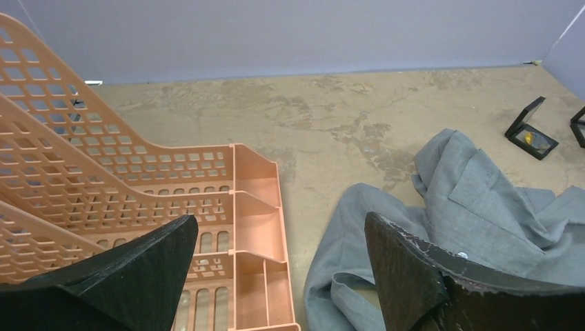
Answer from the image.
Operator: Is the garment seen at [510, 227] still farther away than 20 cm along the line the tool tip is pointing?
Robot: no
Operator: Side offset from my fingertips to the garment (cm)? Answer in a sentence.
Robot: My estimate is 26.4 cm right.
